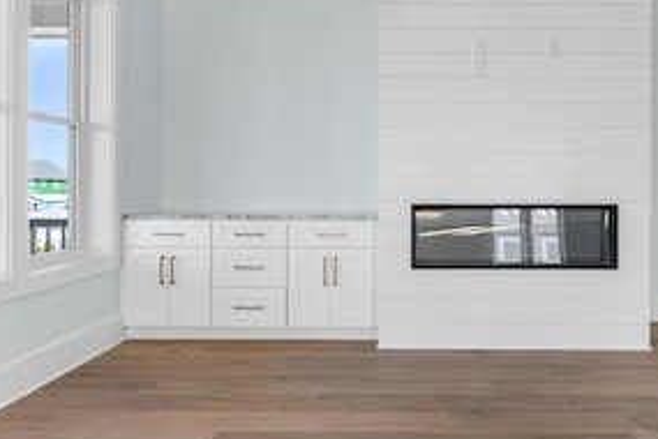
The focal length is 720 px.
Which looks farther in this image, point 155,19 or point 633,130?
point 155,19

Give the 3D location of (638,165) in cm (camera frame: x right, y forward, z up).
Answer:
(205, 457, 36)

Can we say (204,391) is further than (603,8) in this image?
No

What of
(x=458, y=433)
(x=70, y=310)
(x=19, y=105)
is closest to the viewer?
(x=458, y=433)

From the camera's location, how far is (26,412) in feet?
11.5

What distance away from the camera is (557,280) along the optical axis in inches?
183

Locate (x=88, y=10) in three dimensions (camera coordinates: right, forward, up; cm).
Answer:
(-154, 481, 137)

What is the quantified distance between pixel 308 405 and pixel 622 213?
246 cm

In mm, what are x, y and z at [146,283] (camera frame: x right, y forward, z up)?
(-1224, 5087, -427)

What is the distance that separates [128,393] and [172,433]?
0.73 meters

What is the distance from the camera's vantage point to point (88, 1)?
4.81 meters

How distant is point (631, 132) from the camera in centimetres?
457

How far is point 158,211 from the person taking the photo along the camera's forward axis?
224 inches

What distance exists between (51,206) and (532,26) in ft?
10.7

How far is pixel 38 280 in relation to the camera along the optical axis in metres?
3.94

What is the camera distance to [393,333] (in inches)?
187

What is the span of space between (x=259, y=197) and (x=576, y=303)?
8.31 ft

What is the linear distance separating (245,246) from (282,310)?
1.68ft

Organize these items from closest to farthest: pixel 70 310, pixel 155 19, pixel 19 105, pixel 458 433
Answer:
pixel 458 433
pixel 19 105
pixel 70 310
pixel 155 19

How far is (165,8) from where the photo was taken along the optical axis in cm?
574

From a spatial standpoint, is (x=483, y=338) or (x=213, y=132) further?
(x=213, y=132)

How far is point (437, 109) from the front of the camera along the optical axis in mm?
4676

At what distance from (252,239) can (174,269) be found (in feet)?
1.89
